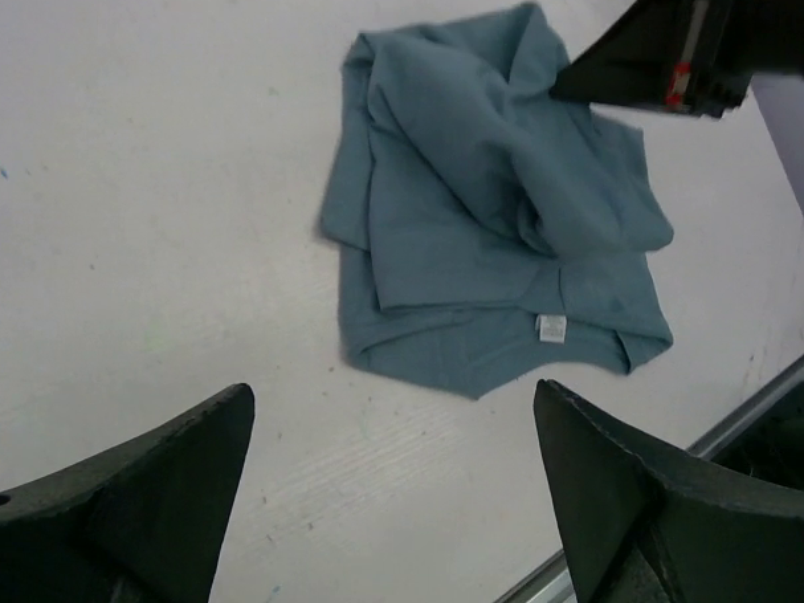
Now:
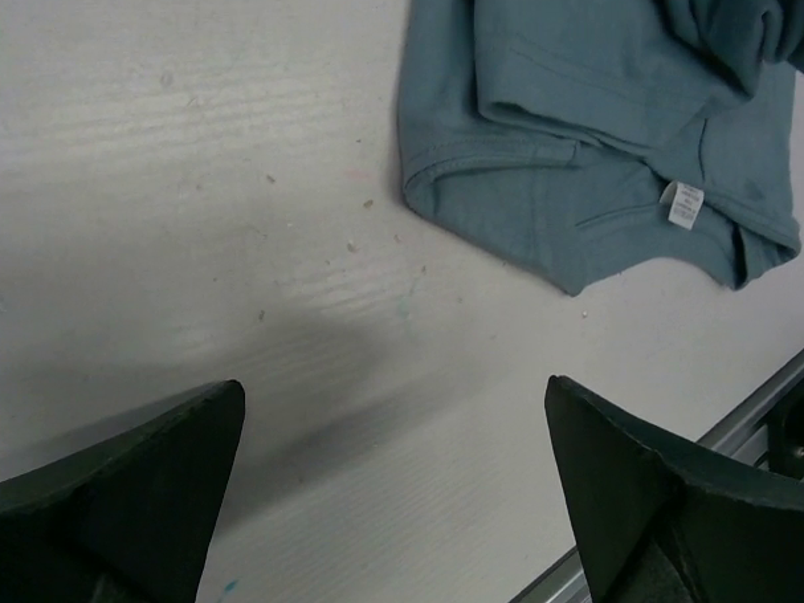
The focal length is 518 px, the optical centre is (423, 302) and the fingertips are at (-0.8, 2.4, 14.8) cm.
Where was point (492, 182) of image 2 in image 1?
[404, 343]
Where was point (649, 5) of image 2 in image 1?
[481, 229]
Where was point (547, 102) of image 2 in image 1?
[424, 297]
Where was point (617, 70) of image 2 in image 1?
[470, 266]
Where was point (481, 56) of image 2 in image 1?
[377, 284]
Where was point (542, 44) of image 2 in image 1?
[413, 268]
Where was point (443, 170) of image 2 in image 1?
[366, 345]
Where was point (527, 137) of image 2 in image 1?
[418, 315]
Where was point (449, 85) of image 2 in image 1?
[363, 301]
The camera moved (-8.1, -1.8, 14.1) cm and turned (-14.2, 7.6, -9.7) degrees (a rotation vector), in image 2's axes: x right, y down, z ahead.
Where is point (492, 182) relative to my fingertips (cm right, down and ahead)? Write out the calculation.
Same point in image 1: (404, 343)
Lens distortion: small
Without the rotation = (404, 343) rotated by (14.2, -7.6, 9.7) degrees = (338, 204)
Parallax in x = 338 - 492 = -154 px
Pixels from centre = 338 - 423 = -85 px
Depth = (focal length × move right - pixels from centre × move ahead) / parallax = (518 × (-8.1) - (-85) × 14.1) / (-154) = (-4195.8 - (-1198.5)) / (-154) = -2997.3 / (-154) = 19.5 cm
Right of the camera = (x - centre x) × depth / focal length = (492 - 423) × 19.5 / 518 = 2.6 cm
Down from the camera = (y - centre y) × depth / focal length = (182 - 302) × 19.5 / 518 = -4.5 cm
From the fingertips = (right, down, depth) - fingertips = (2.6, -4.5, 19.5) - (-0.8, 2.4, 14.8) = (3.4, -6.9, 4.7) cm
If I closed now, would that point be between the fingertips? no
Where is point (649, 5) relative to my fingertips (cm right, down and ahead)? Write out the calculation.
Same point in image 1: (481, 229)
Lens distortion: small
Without the rotation = (481, 229) rotated by (14.2, -7.6, 9.7) degrees = (437, 98)
Parallax in x = 437 - 649 = -212 px
Pixels from centre = 437 - 423 = 14 px
Depth = (focal length × move right - pixels from centre × move ahead) / parallax = (518 × (-8.1) - 14 × 14.1) / (-212) = (-4195.8 - 197.4) / (-212) = -4393.2 / (-212) = 20.7 cm
Right of the camera ≈ 9.2 cm
Down from the camera ≈ -12.0 cm
From the fingertips = (right, down, depth) - fingertips = (9.2, -12.0, 20.7) - (-0.8, 2.4, 14.8) = (10.0, -14.4, 5.9) cm
If I closed now, would that point be between the fingertips? no
